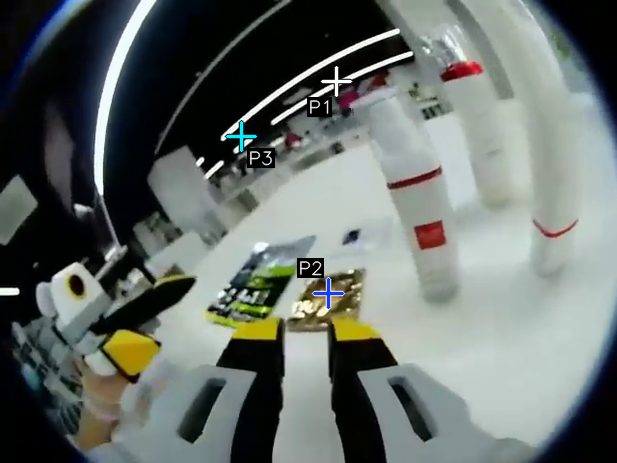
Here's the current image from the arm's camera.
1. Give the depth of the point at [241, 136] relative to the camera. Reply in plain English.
4.449m or so.
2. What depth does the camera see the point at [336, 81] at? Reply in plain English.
Maybe 4.028m.
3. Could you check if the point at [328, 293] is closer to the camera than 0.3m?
yes
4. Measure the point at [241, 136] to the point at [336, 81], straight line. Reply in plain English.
~2.735m
